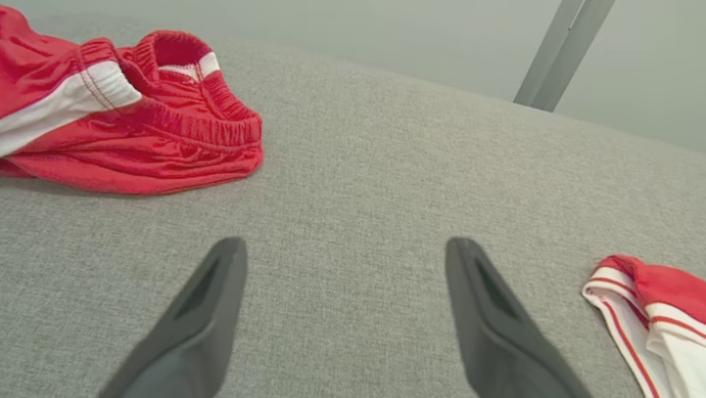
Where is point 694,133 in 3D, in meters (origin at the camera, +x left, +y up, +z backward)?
(-0.581, 0.111, -0.870)

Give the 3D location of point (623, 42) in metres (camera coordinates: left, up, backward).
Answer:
(-0.414, 0.239, -0.787)

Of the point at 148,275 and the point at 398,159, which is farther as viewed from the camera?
the point at 398,159

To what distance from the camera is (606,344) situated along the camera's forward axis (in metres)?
0.260

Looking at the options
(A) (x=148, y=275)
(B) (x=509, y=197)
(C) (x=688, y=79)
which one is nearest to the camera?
(A) (x=148, y=275)

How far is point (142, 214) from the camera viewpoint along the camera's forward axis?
0.250 meters

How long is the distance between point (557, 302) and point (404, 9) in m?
0.588

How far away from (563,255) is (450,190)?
80mm

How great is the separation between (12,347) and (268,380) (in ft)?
0.334

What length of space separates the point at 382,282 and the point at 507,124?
0.843ft

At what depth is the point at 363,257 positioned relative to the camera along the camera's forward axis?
265 millimetres

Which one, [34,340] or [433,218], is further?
[433,218]

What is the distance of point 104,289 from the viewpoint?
0.213m

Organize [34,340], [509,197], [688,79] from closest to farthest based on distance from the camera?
[34,340], [509,197], [688,79]

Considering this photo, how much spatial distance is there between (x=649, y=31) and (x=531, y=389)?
86.6cm

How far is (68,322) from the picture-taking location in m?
0.197

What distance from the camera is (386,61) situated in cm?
80.0

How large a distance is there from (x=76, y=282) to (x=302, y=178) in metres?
0.139

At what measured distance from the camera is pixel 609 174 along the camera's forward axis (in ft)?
1.358

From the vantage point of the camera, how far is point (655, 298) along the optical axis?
0.266 meters

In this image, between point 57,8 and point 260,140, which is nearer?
point 260,140

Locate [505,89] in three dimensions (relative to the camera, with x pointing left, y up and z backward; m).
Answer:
(-0.247, 0.177, -0.832)

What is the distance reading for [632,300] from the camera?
27.6 cm
